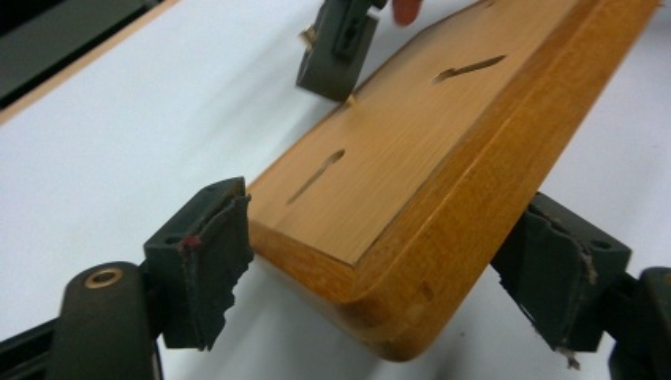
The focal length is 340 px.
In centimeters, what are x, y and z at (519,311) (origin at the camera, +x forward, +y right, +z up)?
(12.2, 6.6, -4.3)

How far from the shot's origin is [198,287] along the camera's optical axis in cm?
6.8

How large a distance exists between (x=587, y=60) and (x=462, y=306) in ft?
0.297

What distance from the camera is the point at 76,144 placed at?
0.843 ft

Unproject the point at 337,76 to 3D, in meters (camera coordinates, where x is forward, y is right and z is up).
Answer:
(0.159, 0.001, 0.052)

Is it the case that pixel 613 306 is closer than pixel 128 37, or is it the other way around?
pixel 613 306

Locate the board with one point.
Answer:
(443, 159)

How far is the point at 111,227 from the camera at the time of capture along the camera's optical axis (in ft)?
0.642

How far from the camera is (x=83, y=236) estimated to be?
0.196 metres

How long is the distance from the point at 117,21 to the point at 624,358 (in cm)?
173.0

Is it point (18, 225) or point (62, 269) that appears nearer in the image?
point (62, 269)

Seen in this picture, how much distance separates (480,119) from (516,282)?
0.040 metres

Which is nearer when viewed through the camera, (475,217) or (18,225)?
(475,217)

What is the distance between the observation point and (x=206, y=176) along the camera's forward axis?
0.666ft

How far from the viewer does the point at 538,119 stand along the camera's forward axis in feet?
0.221

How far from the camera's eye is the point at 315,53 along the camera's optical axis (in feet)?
0.502

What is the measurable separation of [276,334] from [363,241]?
0.294 feet

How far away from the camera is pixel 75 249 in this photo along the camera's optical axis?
19.1 cm
